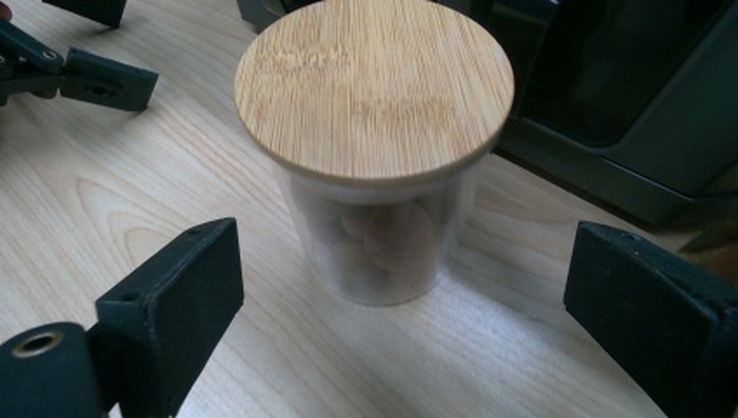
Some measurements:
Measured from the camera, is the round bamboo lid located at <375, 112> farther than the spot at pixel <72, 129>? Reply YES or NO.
NO
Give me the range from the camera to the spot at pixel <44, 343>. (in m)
Roughly 0.058 metres.
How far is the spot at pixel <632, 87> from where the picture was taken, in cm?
Looks like 11.4 centimetres.
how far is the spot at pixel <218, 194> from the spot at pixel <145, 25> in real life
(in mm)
That's roughly 163 millimetres.
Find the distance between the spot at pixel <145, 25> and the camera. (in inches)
I'd estimate 10.0 inches.
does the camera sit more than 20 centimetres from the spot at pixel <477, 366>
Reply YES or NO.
NO
